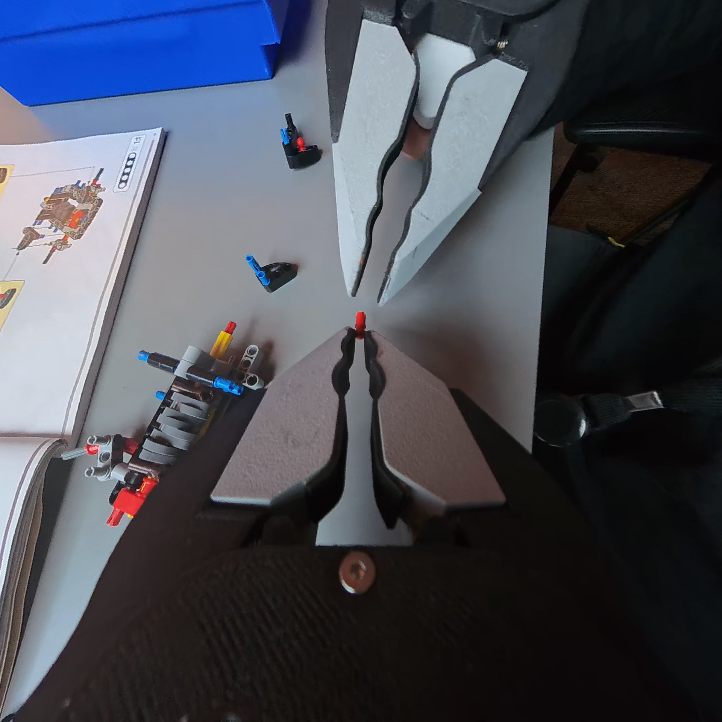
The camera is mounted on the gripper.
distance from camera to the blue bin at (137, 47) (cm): 25.0
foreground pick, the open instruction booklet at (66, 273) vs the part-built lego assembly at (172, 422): part-built lego assembly
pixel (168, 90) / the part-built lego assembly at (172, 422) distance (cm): 32.5
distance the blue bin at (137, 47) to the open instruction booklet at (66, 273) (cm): 20.0
